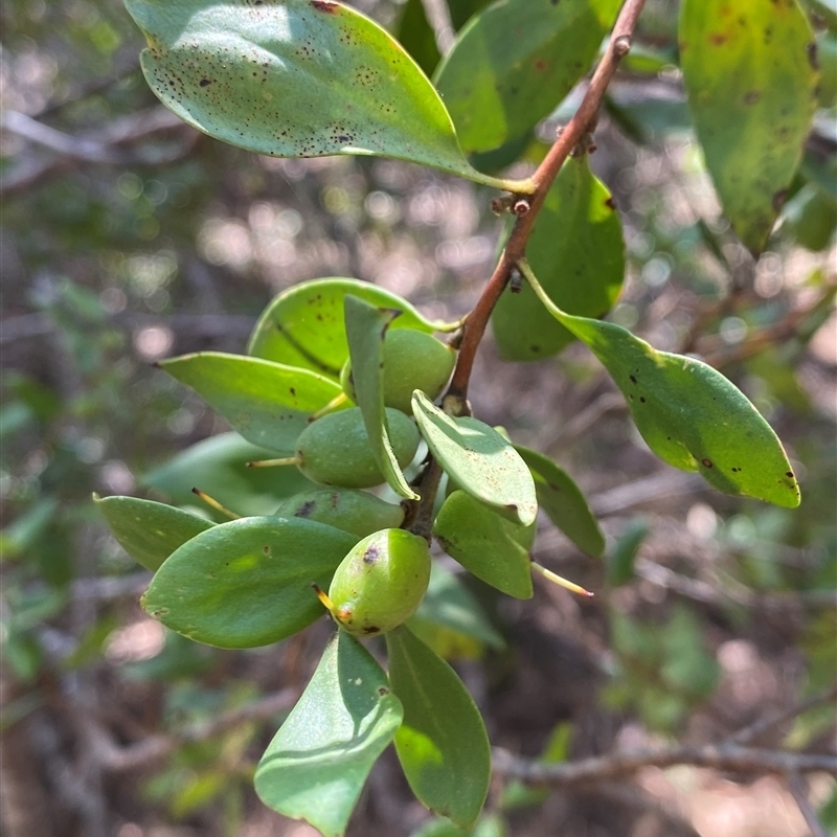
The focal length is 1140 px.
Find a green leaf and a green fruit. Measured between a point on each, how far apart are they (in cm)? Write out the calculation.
Green leaf: pixel (690, 412), depth ≈ 12.9 cm
Green fruit: pixel (343, 510), depth ≈ 13.3 cm
Offset across the image ≈ 4.1 cm
Depth offset = 13.3 - 12.9 = 0.4 cm
Distance = √(offset across the image² + depth offset²) = √(4.1² + 0.4²) = 4.1 cm
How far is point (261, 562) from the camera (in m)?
0.127
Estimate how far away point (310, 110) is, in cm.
13.5
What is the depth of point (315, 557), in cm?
12.9
